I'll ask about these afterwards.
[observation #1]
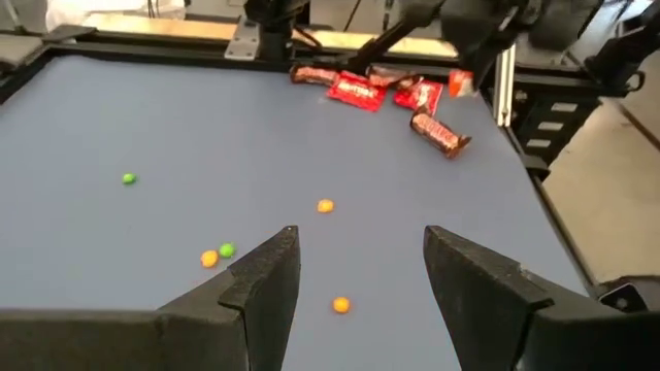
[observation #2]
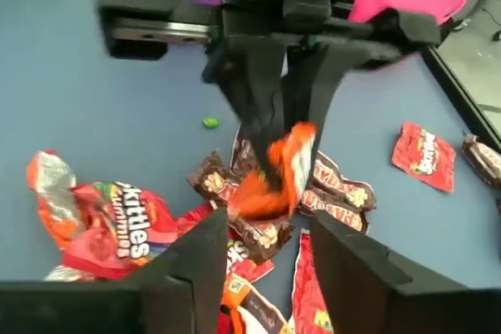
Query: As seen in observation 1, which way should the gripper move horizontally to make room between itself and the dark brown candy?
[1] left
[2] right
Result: 1
